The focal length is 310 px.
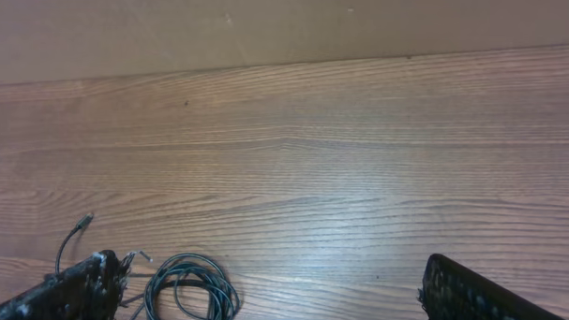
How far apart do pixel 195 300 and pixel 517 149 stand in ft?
1.726

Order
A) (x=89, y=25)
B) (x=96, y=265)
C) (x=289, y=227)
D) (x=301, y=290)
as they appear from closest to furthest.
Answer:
1. (x=96, y=265)
2. (x=301, y=290)
3. (x=289, y=227)
4. (x=89, y=25)

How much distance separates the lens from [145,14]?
0.478 meters

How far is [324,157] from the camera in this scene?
49.6cm

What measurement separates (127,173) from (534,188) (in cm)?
65.0

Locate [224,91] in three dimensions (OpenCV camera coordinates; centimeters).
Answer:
(-11.5, -13.2, 57.7)

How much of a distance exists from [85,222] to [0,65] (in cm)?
41.4

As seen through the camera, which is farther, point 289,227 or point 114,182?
point 114,182

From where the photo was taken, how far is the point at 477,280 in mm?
74

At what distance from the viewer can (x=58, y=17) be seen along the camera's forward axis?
492 millimetres

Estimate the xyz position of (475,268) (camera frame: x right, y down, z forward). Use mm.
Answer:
(253, 143, 406)

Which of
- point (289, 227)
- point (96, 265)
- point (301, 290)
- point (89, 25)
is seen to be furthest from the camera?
point (89, 25)

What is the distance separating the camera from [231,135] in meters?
0.541

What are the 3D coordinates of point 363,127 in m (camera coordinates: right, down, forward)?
(0.129, -0.053, 0.502)

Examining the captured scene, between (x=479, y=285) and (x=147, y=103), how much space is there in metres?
0.635

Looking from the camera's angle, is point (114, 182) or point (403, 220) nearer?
point (403, 220)

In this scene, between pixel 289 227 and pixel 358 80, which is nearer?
pixel 289 227

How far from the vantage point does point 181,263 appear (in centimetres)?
46.9

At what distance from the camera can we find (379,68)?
534 millimetres

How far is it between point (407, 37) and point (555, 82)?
0.232 metres

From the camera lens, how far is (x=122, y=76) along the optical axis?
0.639m

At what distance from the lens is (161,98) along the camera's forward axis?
598mm

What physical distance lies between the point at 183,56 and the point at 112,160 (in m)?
0.239
